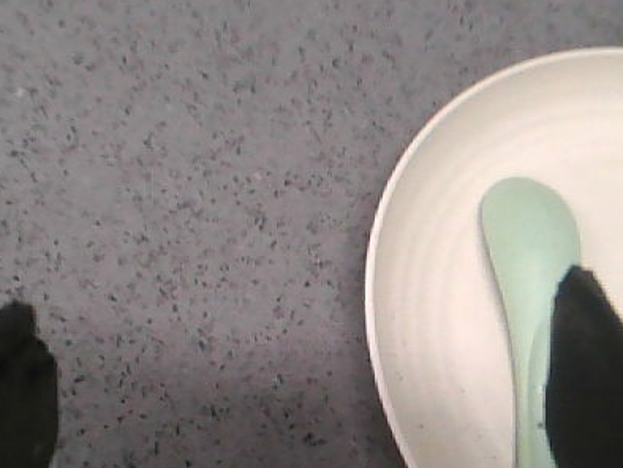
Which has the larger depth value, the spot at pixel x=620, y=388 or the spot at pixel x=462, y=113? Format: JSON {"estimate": "spot at pixel x=462, y=113"}
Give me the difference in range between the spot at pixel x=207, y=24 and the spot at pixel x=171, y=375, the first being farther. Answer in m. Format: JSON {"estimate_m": 0.066}
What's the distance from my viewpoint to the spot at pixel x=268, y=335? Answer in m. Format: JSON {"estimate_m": 0.274}
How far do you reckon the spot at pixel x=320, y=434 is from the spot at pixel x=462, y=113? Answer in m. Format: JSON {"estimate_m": 0.127}
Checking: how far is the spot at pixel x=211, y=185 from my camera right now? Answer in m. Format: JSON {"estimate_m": 0.297}
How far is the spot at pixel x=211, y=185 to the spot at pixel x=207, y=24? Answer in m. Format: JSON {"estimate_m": 0.079}
